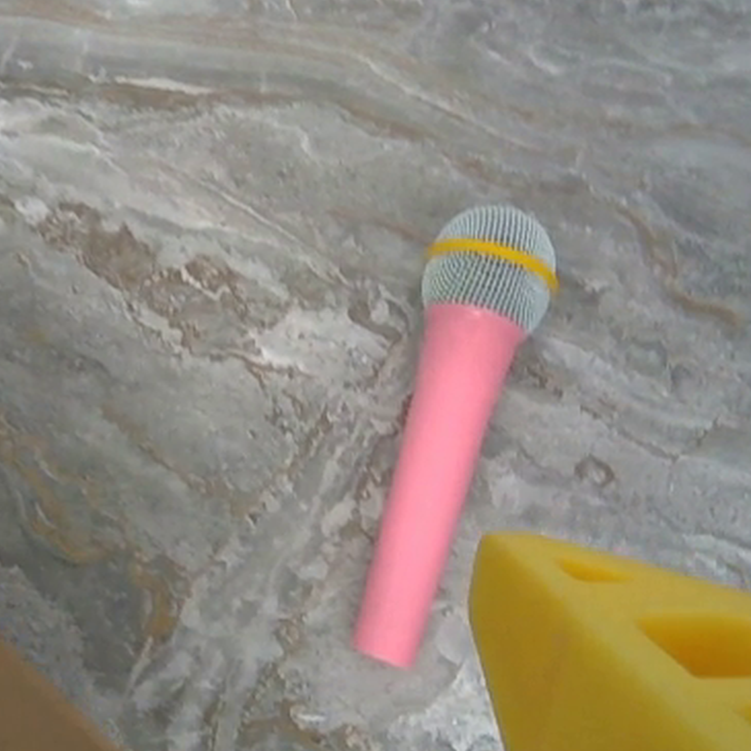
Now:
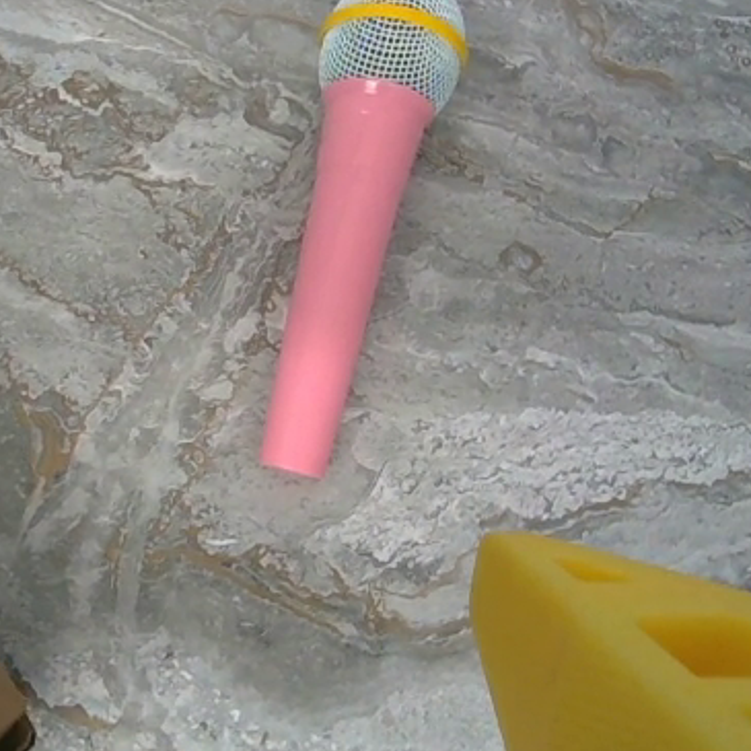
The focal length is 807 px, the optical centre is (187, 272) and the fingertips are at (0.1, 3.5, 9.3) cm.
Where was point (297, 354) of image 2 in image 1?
[391, 545]
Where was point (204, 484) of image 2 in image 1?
[298, 660]
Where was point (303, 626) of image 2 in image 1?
out of view
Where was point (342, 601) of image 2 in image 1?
out of view
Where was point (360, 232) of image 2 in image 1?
[457, 443]
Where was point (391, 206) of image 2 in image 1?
[485, 421]
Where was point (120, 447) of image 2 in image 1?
[223, 616]
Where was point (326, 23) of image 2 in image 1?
[429, 244]
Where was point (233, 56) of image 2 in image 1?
[340, 256]
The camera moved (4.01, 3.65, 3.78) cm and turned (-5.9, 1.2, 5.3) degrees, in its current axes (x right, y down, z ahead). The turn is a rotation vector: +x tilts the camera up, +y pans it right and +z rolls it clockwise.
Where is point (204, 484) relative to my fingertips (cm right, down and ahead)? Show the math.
In image 1: (298, 660)
Lens distortion: small
With the camera's turn undone = (298, 660) rotated by (5.9, -1.2, -5.3) degrees = (307, 551)
Disparity in x = 307 - 204 = 103 px
Pixels from centre = 307 - 187 = 120 px
Depth = (focal length × move right - pixels from centre × move ahead) / disparity = (807 × 4.01 - 120 × 3.78) / 103 = (3236.07 - 453.6) / 103 = 2782.47 / 103 = 27.0 cm
Right of the camera = (x - centre x) × depth / focal length = (204 - 187) × 27.0 / 807 = 0.6 cm
Down from the camera = (y - centre y) × depth / focal length = (484 - 272) × 27.0 / 807 = 7.1 cm
Offset = (right, down, depth) - fingertips = (0.6, 7.1, 27.0) - (0.1, 3.5, 9.3) = (0.5, 3.6, 17.7) cm
Would the fingertips close on that exact spot? no
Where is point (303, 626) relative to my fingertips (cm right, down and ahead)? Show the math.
In image 1: out of view, so can't triangulate
Depth by eye ≈ 25.2 cm
Right of the camera = (x - centre x) × depth / focal length = (303 - 187) × 25.2 / 807 = 3.6 cm
Down from the camera = (y - centre y) × depth / focal length = (626 - 272) × 25.2 / 807 = 11.1 cm
Offset = (right, down, depth) - fingertips = (3.6, 11.1, 25.2) - (0.1, 3.5, 9.3) = (3.5, 7.6, 15.9) cm
Would the fingertips close on that exact spot? no
